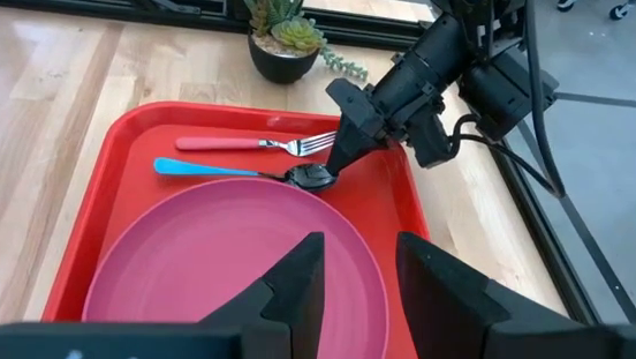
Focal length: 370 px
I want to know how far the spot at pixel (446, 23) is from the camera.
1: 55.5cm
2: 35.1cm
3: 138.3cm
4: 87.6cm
2: 35.1cm
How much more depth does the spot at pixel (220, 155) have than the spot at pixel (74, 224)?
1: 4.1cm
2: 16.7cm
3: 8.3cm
3: 8.3cm
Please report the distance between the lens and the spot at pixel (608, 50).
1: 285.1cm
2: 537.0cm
1: 285.1cm
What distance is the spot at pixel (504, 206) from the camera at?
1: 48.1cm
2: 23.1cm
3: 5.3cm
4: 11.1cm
1: 48.1cm
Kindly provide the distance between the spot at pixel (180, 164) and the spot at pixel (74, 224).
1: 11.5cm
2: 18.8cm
1: 11.5cm
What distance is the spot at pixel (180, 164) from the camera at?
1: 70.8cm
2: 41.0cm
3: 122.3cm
2: 41.0cm
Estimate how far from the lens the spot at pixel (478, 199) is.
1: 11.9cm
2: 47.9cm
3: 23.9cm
2: 47.9cm
